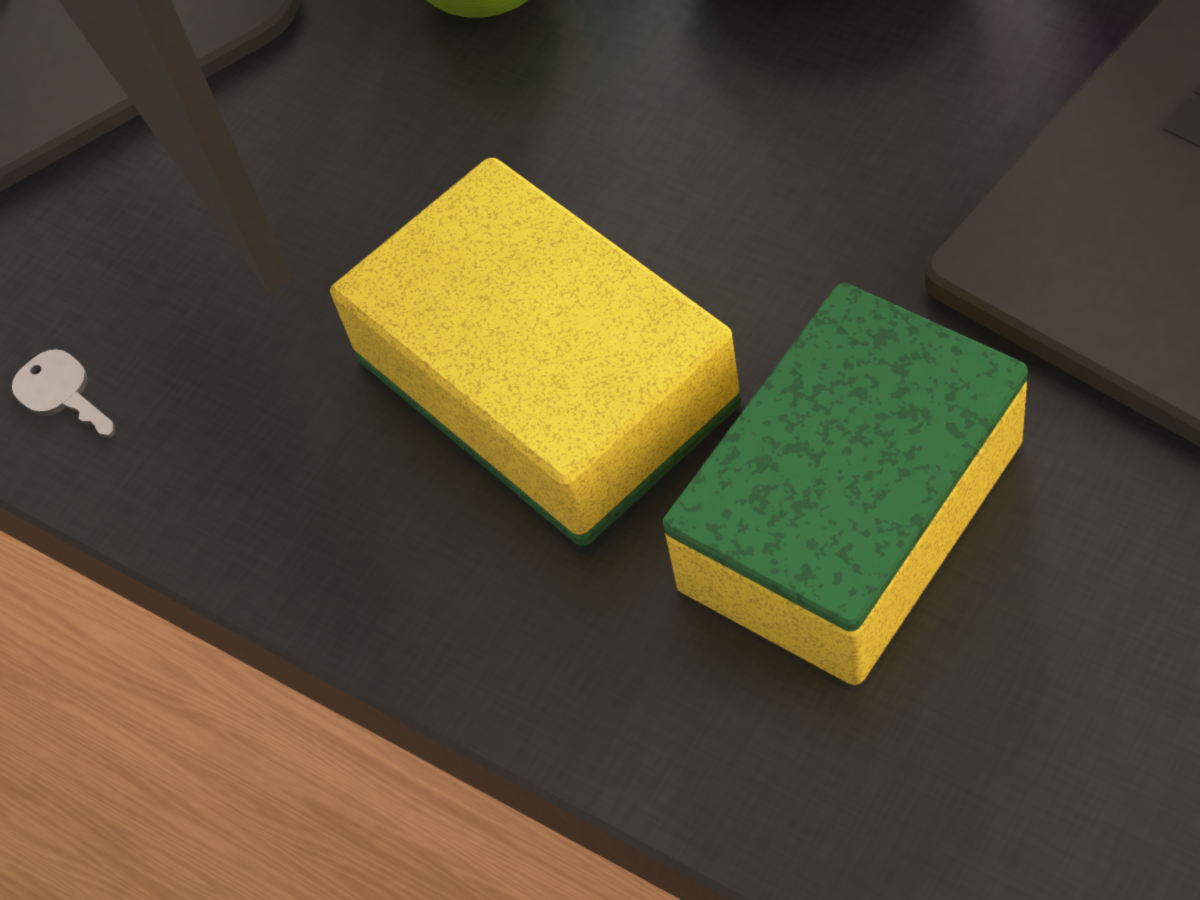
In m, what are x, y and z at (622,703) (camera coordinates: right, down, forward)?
(0.007, 0.074, 0.584)

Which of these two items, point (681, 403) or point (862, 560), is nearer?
point (862, 560)

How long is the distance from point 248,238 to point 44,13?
10.18 inches

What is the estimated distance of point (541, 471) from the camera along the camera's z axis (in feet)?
1.93

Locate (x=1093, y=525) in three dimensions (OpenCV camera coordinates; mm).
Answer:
(146, 22, 594)

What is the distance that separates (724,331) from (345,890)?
2.775 feet

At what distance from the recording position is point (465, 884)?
4.399ft

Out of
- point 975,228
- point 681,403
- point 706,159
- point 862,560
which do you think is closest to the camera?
point 862,560

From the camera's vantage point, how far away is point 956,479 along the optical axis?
564 millimetres

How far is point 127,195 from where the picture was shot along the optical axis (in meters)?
0.72

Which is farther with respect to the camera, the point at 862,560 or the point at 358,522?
the point at 358,522

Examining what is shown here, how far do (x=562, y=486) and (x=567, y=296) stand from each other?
0.07m

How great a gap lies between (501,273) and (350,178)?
0.11 m

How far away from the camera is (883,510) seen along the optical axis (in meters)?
0.56

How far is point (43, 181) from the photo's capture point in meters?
0.73

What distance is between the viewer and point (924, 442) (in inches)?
22.43

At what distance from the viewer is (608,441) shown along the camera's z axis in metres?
0.59
